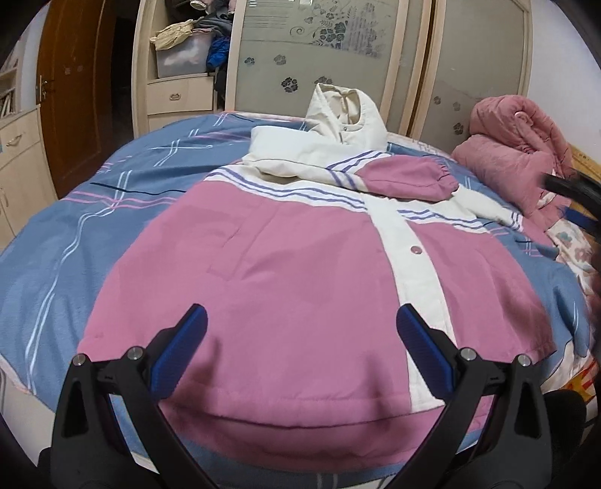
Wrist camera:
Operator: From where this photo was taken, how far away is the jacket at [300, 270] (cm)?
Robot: 19.8 cm
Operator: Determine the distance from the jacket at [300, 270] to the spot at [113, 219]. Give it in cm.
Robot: 26.1 cm
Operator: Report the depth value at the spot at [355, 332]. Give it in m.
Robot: 0.168 m
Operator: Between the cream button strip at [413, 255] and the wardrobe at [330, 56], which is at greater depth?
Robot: The wardrobe
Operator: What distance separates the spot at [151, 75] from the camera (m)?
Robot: 0.870 m
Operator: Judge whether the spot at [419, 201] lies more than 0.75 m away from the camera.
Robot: No
